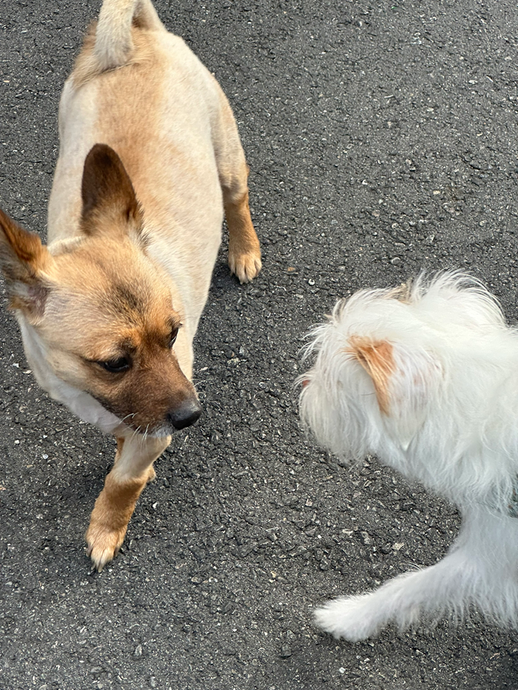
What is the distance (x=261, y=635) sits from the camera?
8.86 ft

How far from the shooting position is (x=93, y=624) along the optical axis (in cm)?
272

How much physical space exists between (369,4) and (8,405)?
413 cm

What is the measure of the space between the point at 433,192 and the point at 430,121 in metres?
0.65

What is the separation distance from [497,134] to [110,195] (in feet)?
10.1

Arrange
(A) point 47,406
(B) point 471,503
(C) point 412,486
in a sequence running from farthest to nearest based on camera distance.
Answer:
(A) point 47,406
(C) point 412,486
(B) point 471,503

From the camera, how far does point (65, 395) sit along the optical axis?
2.49 metres

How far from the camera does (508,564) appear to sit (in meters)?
2.19

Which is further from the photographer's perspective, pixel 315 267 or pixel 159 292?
pixel 315 267

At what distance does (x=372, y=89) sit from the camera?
4.66m

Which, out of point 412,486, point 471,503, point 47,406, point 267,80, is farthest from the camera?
point 267,80

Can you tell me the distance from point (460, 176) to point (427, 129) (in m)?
0.47

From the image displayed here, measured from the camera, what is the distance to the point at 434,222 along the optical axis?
4027 millimetres

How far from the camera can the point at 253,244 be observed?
3816 millimetres

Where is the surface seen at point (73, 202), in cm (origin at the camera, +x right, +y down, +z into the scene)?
(-79, -61, 277)

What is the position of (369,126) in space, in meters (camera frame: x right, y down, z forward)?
(0.76, -1.51, 4.47)

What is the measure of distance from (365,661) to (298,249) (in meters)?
2.30

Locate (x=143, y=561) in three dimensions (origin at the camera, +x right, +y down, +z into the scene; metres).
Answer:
(-0.52, 0.97, 2.91)

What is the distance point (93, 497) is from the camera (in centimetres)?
308

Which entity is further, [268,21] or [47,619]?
[268,21]

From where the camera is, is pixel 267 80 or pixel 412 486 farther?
pixel 267 80

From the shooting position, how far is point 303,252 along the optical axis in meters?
3.96

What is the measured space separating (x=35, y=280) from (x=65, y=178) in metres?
0.83
